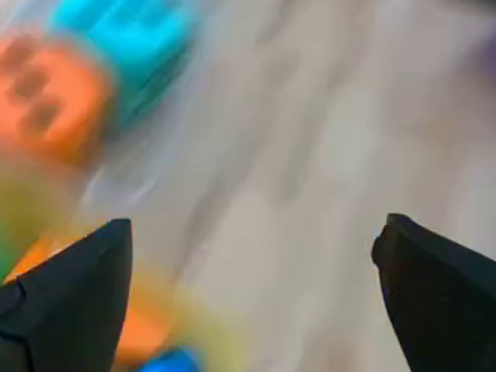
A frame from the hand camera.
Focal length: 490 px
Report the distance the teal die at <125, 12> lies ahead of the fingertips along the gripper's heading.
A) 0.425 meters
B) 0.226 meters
B
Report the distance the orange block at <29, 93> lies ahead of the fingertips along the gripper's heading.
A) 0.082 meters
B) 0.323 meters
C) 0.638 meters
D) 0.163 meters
D
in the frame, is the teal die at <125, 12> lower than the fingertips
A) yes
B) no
B
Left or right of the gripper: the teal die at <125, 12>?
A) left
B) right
A
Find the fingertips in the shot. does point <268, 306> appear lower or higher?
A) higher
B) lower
B
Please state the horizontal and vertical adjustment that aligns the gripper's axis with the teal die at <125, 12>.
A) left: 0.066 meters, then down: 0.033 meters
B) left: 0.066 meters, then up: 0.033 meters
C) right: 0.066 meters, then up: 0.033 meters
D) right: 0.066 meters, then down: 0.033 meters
B
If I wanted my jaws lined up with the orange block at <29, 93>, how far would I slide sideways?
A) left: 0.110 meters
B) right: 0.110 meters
A
